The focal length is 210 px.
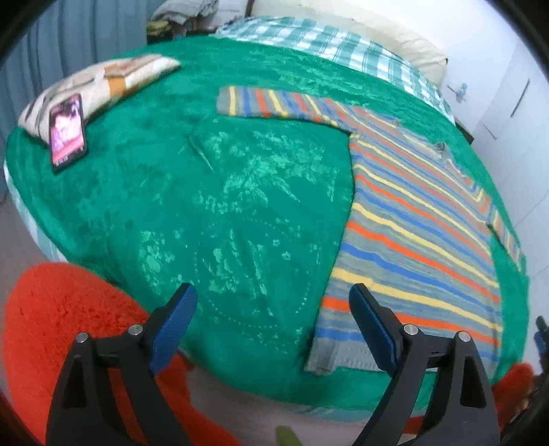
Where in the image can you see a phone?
(67, 132)

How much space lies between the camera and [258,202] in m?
0.204

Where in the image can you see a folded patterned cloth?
(99, 85)

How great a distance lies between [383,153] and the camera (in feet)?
1.012

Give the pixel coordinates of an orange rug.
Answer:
(68, 326)

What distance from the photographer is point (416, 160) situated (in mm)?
333

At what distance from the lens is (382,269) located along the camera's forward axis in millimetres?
185

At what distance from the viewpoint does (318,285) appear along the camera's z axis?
171 millimetres

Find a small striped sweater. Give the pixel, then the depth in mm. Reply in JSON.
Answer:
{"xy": [418, 219], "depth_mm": 238}

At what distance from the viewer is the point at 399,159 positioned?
0.314 metres

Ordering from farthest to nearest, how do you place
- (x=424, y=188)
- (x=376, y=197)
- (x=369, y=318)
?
(x=424, y=188) > (x=376, y=197) > (x=369, y=318)

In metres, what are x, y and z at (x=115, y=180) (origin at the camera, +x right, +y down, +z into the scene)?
(-0.174, -0.051, 0.185)

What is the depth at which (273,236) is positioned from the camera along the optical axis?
0.187 meters

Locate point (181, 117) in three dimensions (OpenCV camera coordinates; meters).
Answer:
(-0.137, -0.166, 0.269)

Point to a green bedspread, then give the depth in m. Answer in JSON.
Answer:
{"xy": [212, 192], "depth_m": 0.201}

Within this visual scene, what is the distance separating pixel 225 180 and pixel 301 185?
82mm

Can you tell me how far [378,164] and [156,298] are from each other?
32.7 cm

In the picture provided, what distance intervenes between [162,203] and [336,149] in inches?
9.51

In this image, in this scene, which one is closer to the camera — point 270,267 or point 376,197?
point 270,267

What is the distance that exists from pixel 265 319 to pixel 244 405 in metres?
0.082

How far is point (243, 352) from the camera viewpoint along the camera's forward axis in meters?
0.141

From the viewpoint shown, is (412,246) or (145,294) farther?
(412,246)
